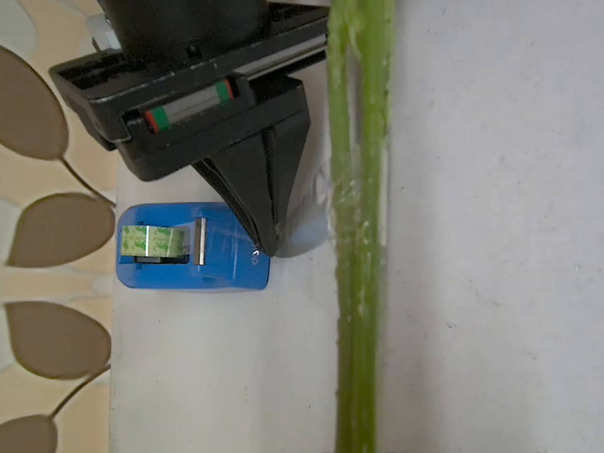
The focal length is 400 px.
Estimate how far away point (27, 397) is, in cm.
37.5
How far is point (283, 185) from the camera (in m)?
0.190
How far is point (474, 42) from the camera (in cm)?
16.8
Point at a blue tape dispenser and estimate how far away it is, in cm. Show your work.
Location: (184, 245)
Endpoints: (192, 203), (192, 289)
Apparent size = 289 - 203 = 86 px
Actual size ~ 5.0 cm
Depth = focal length * actual size / apparent size = 400 * 5.0 / 86 = 23.3 cm
